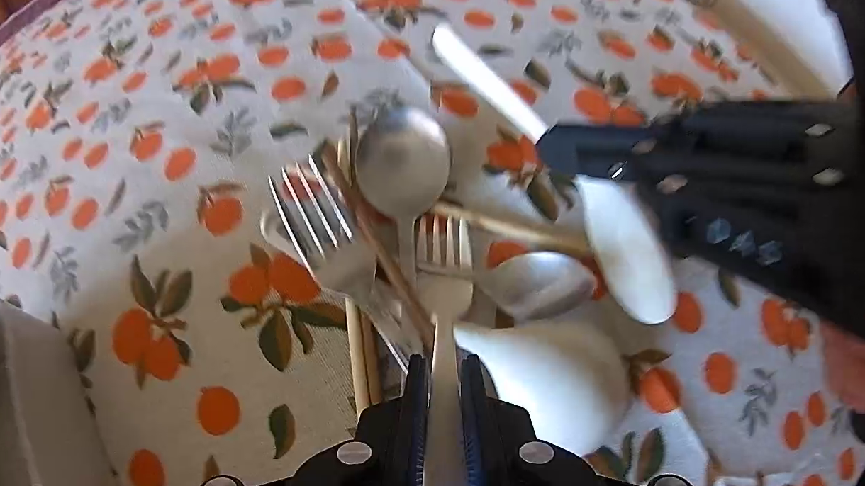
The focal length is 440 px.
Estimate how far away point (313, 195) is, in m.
0.185
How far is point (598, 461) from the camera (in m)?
0.157
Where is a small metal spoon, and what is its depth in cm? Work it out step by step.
Pixel: (404, 147)
Edges: (357, 178), (433, 202)
Span in pixels = √((433 − 357)² + (202 − 178)²) = 80 px
Physical span ≈ 3.6 cm
Distance = focal length × physical span ÷ span in pixels = 440 × 3.6 ÷ 80 = 19.8 cm
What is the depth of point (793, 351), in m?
0.181
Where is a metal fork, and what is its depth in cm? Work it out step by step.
Pixel: (337, 256)
Edges: (318, 283), (373, 250)
Span in pixels = √((373 − 318)² + (283 − 250)²) = 64 px
Physical span ≈ 2.6 cm
Distance = focal length × physical span ÷ span in pixels = 440 × 2.6 ÷ 64 = 17.9 cm
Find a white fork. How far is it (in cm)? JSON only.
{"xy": [444, 262], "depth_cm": 19.0}
